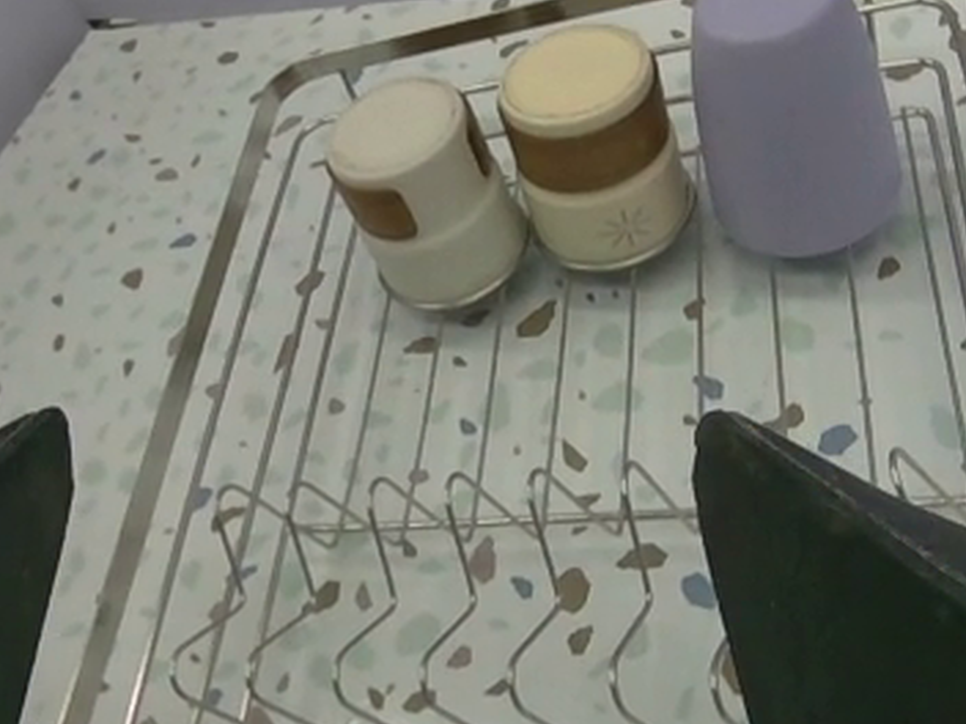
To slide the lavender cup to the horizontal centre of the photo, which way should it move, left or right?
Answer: Left
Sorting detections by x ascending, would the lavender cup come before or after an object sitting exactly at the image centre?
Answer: After
